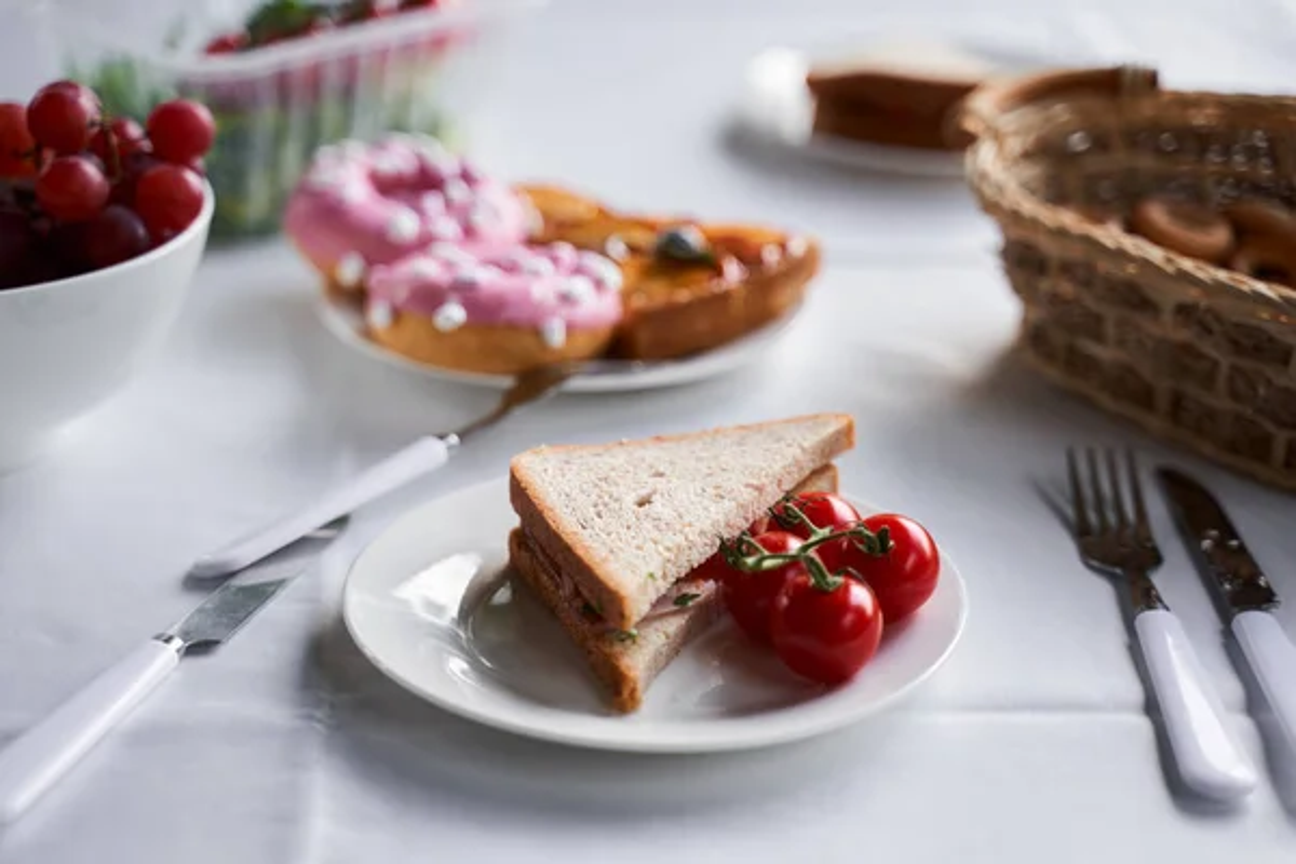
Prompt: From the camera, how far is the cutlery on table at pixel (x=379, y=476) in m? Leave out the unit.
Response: 0.81

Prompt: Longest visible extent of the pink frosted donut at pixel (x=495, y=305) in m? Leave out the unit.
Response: 0.10

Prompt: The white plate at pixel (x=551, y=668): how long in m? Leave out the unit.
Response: 0.18

